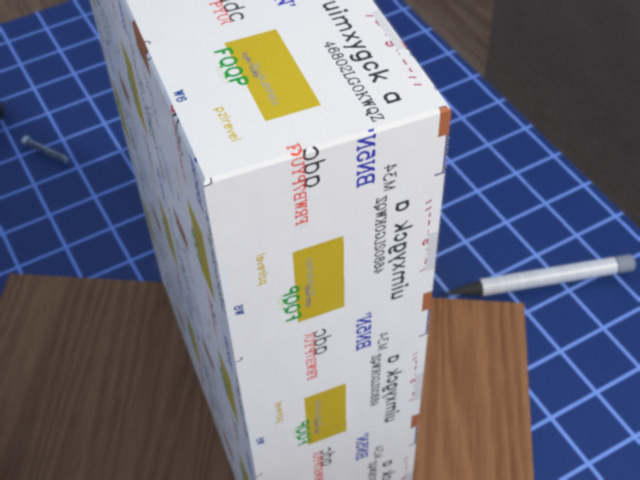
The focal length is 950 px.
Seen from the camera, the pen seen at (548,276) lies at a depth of 464 mm.
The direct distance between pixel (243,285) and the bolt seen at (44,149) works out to 347 mm.
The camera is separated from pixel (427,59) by 584 mm.
